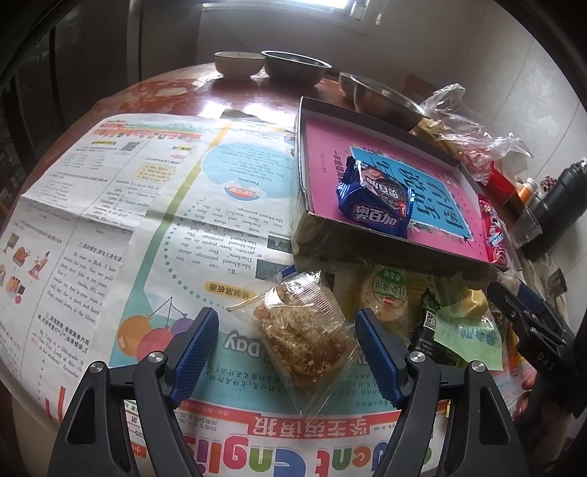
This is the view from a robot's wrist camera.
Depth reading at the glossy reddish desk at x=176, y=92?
292 millimetres
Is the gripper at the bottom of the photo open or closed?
The gripper is open.
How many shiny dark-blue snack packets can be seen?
There is one shiny dark-blue snack packet.
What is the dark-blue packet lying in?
The dark-blue packet is lying in the box with the pink inside.
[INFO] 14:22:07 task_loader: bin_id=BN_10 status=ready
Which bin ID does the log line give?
The log line gives the bin ID BN_10.
